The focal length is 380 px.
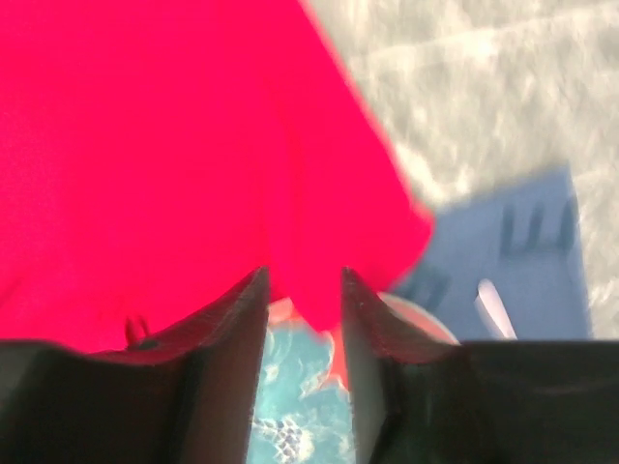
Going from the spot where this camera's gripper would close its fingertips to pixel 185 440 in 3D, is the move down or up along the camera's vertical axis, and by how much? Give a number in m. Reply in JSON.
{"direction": "down", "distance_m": 0.018}

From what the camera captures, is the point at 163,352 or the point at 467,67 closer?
the point at 163,352

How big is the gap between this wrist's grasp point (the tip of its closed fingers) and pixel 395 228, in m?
0.12

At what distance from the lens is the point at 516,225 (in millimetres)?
276

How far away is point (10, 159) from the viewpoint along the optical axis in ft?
0.79

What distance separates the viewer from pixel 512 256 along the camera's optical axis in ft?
0.92

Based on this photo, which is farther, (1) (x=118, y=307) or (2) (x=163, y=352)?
(1) (x=118, y=307)

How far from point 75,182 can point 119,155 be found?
3.5cm

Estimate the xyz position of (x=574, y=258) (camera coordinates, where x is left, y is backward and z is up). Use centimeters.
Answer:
(-19.6, -28.7, -2.2)

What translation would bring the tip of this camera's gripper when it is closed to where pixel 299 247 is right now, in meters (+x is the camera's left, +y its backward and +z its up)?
(0.007, -0.106, 0.006)

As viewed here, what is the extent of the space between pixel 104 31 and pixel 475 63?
23.7cm

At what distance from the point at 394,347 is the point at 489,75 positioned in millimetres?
246

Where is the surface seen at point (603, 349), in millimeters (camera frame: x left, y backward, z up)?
(-25, -33, -11)

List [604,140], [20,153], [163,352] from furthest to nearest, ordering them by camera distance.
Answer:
1. [604,140]
2. [20,153]
3. [163,352]

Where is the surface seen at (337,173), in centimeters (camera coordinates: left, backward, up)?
(-1.3, -25.5, 3.8)

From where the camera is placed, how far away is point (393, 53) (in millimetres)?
249

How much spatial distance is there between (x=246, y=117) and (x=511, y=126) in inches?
7.24

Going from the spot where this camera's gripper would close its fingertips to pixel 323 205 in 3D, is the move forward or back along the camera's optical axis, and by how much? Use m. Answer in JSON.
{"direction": "forward", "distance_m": 0.106}

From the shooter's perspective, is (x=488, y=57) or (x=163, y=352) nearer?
(x=163, y=352)

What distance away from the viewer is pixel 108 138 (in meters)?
0.24

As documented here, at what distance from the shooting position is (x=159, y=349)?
0.233ft

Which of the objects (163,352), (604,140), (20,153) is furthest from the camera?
(604,140)

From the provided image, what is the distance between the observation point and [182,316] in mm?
272

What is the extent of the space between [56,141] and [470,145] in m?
0.28

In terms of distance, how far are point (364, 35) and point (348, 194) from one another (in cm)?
10.4

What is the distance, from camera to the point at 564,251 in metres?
0.28

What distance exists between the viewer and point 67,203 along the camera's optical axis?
25.0 cm
